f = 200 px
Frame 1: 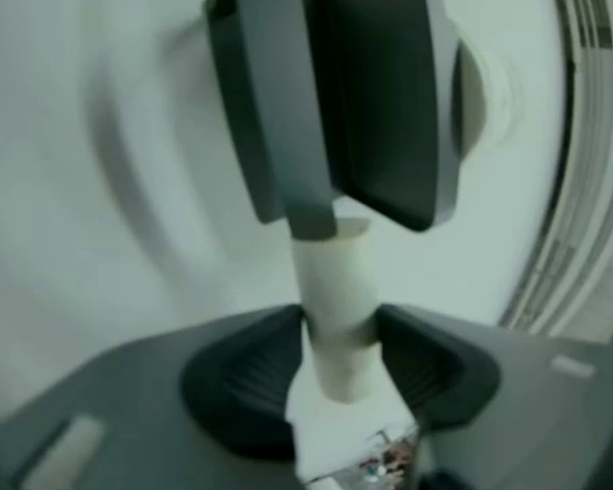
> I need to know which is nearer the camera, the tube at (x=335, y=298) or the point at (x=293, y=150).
The point at (x=293, y=150).
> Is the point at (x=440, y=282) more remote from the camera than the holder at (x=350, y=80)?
Yes.
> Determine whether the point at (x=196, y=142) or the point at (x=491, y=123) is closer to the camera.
The point at (x=491, y=123).
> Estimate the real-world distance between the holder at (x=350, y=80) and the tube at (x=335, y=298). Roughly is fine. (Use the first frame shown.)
13 cm.
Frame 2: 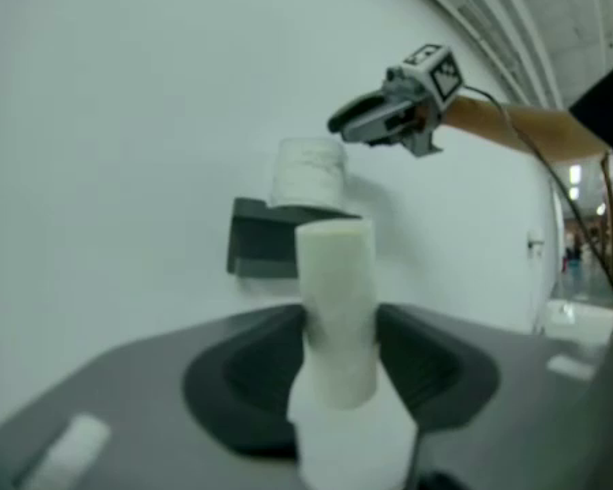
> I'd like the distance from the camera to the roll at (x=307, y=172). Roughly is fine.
23 cm.
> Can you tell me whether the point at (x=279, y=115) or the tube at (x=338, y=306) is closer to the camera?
The tube at (x=338, y=306).
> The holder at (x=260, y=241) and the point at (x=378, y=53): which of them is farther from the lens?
The point at (x=378, y=53).
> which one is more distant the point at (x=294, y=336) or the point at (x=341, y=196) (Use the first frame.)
The point at (x=341, y=196).
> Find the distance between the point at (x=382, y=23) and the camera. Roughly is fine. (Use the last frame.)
40 cm.
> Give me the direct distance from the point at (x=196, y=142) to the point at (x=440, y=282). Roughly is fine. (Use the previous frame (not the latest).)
42 cm.
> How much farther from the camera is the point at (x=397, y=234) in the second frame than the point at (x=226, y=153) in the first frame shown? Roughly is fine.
29 cm.
